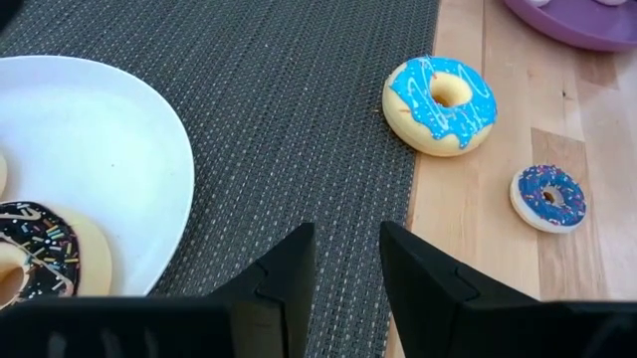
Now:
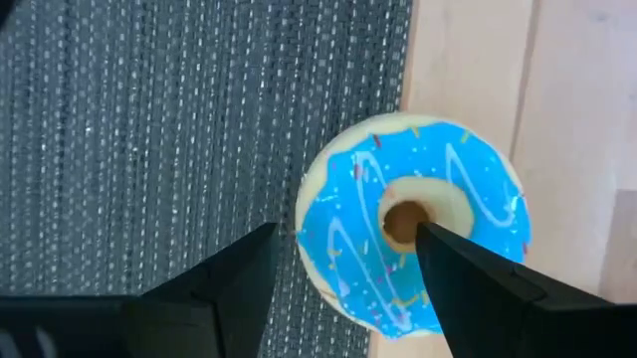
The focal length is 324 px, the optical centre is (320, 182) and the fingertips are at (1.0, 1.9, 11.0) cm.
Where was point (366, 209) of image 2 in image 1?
[425, 77]
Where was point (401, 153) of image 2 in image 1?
[439, 63]
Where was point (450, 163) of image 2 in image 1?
[460, 70]
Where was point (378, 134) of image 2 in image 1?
[429, 56]
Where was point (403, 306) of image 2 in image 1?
[444, 116]
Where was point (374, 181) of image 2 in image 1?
[429, 68]
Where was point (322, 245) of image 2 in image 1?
[405, 86]
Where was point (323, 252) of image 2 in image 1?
[405, 88]
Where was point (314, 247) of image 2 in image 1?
[400, 87]
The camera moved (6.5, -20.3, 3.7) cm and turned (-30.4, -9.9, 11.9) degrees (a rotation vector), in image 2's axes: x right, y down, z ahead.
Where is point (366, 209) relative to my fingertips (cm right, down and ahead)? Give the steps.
Same point in image 1: (425, 77)
Lens distortion: small
With the camera's turn undone = (425, 77) rotated by (30.4, 9.9, -11.9) degrees = (499, -255)
Shift in y = -255 - 209 = -464 px
Pixels from centre = -255 - 182 = -437 px
Depth = (focal length * move down - pixels from centre * move ahead) / shift = (324 * (-20.3) - (-437) * 3.7) / (-464) = (-6577.2 - (-1616.9)) / (-464) = -4960.3 / (-464) = 10.7 cm
Right of the camera = (x - centre x) * depth / focal length = (366 - 320) * 10.7 / 324 = 1.5 cm
Down from the camera = (y - centre y) * depth / focal length = (209 - 182) * 10.7 / 324 = 0.9 cm
From the fingertips = (right, down, depth) - fingertips = (1.5, 0.9, 10.7) - (1.0, 1.9, 11.0) = (0.5, -1.0, -0.3) cm
Between the fingers? maybe
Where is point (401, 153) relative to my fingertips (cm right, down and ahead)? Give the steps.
Same point in image 1: (439, 63)
Lens distortion: small
With the camera's turn undone = (439, 63) rotated by (30.4, 9.9, -11.9) degrees = (525, -301)
Shift in y = -301 - 153 = -454 px
Pixels from centre = -301 - 182 = -483 px
Depth = (focal length * move down - pixels from centre * move ahead) / shift = (324 * (-20.3) - (-483) * 3.7) / (-454) = (-6577.2 - (-1787.1)) / (-454) = -4790.1 / (-454) = 10.6 cm
Right of the camera = (x - centre x) * depth / focal length = (401 - 320) * 10.6 / 324 = 2.6 cm
Down from the camera = (y - centre y) * depth / focal length = (153 - 182) * 10.6 / 324 = -0.9 cm
From the fingertips = (right, down, depth) - fingertips = (2.6, -0.9, 10.6) - (1.0, 1.9, 11.0) = (1.6, -2.8, -0.4) cm
Between the fingers? no
